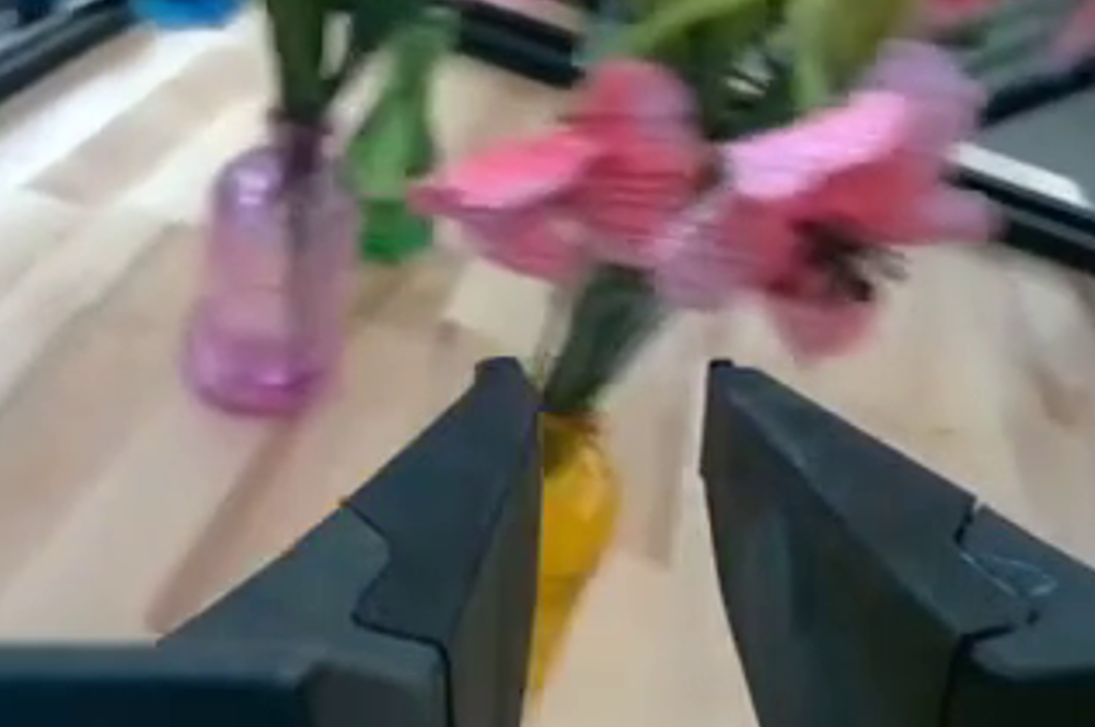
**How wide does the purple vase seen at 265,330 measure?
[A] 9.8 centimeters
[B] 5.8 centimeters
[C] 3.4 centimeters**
B

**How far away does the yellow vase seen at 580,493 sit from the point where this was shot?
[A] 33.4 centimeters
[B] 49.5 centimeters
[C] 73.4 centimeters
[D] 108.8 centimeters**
A

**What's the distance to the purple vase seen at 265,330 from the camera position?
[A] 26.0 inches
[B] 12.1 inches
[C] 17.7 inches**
C

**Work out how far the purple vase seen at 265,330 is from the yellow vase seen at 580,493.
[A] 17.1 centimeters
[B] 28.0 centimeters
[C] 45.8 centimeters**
A

